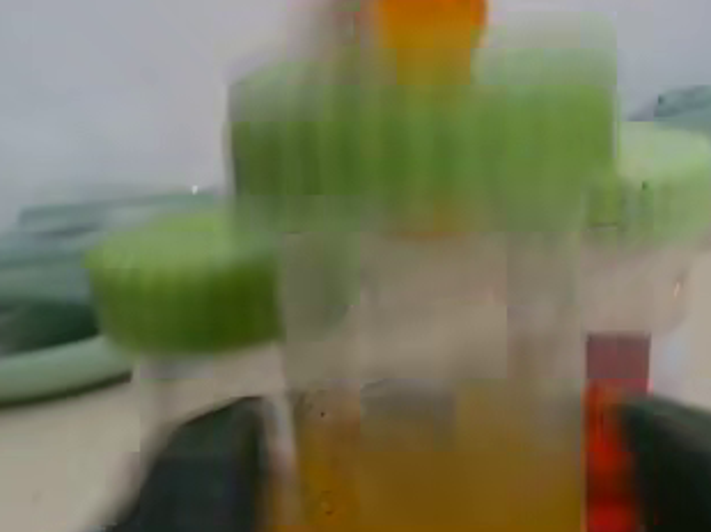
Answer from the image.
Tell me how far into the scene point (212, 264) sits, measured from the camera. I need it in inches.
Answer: Approximately 4.5 in
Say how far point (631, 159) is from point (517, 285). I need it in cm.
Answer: Approximately 6.9 cm
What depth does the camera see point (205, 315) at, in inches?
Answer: Approximately 4.4 in
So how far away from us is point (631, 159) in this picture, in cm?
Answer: Approximately 14.5 cm
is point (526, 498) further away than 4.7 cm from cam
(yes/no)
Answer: Yes
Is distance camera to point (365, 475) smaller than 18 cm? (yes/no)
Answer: Yes
